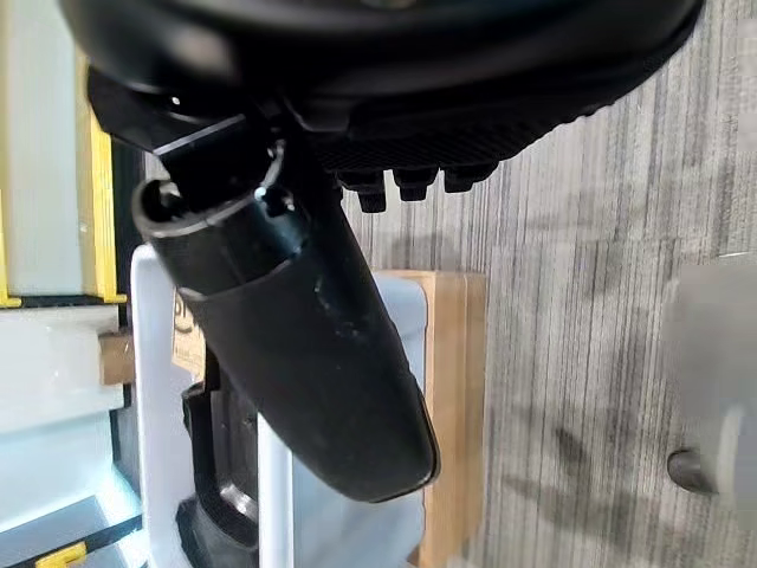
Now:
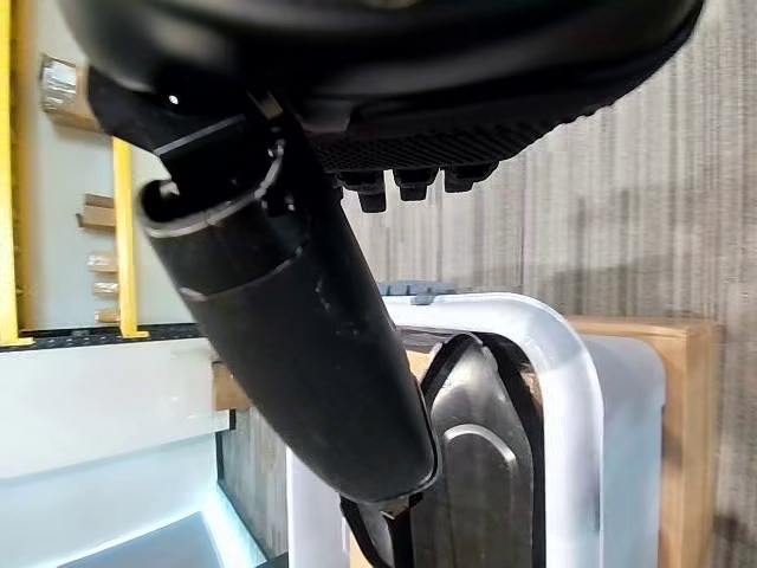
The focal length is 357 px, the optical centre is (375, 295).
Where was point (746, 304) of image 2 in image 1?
[501, 261]
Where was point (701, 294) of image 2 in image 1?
[477, 254]
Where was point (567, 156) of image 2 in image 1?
hidden
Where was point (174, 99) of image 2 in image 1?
on the gripper
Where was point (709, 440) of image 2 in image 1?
[470, 357]
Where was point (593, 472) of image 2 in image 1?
hidden
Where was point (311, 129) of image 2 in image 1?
on the gripper
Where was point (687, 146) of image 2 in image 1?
hidden
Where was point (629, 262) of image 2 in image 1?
[438, 231]
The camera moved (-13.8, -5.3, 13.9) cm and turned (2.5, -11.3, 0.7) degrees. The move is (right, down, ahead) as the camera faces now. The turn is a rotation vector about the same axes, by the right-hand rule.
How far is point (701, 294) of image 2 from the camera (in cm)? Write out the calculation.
Match in image 1: (477, 254)
Lens distortion: small
Corrected for the turn = (477, 254) rotated by (-2.5, 11.3, -0.7) degrees = (558, 265)
Parallax in x = 558 - 701 = -143 px
Pixels from centre = 558 - 375 = 183 px
Depth = (focal length * move right - pixels from centre * move ahead) / parallax = (357 * (-13.8) - 183 * 13.9) / (-143) = (-4926.6 - 2543.7) / (-143) = -7470.3 / (-143) = 52.2 cm
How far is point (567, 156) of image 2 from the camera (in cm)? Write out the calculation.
Match in image 1: hidden, so can't triangulate
Estimated depth ≈ 66.6 cm
